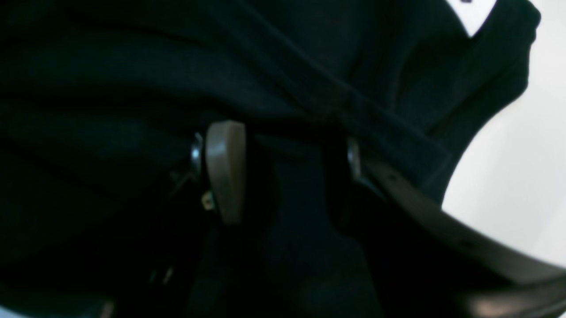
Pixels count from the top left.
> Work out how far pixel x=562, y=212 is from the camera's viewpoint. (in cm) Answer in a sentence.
The camera is separated from pixel x=562, y=212 by 16.8 centimeters.
